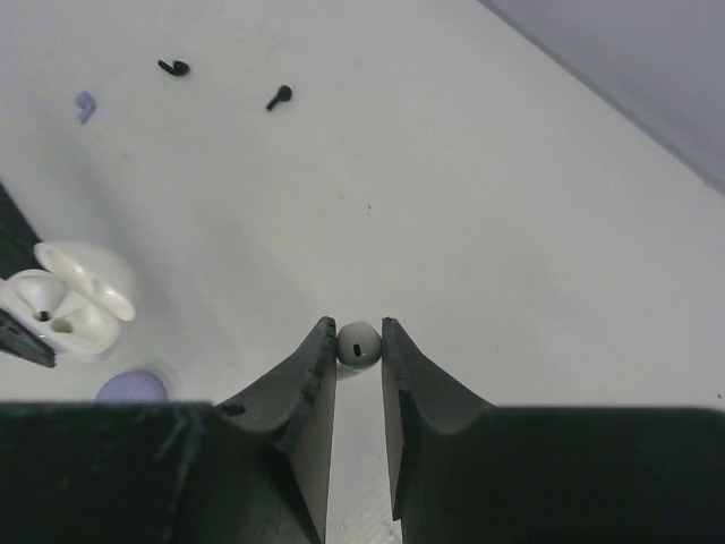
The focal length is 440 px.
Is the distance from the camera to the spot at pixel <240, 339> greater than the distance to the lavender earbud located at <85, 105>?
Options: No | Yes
No
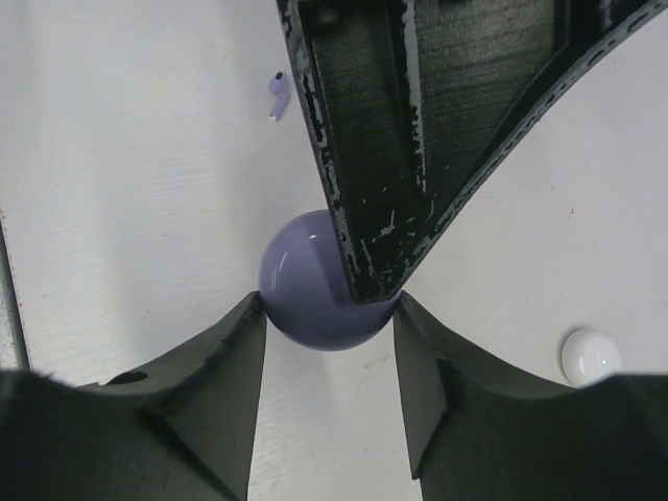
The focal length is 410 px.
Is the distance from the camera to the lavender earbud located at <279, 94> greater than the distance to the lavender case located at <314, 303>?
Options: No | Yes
Yes
